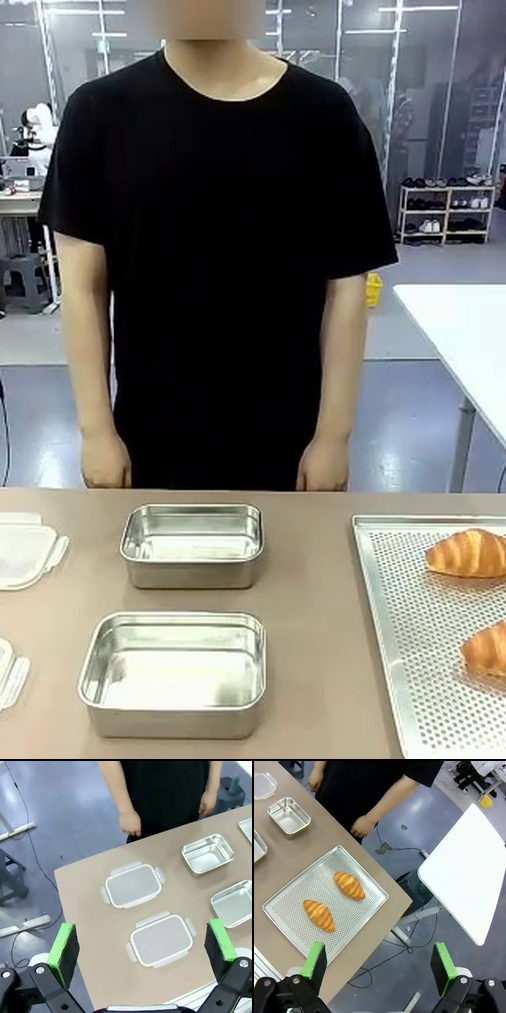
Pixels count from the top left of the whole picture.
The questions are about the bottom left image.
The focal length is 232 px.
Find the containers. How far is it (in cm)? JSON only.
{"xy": [207, 853], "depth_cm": 90.0}
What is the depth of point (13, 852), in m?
2.00
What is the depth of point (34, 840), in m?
2.06
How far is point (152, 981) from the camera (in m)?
0.67
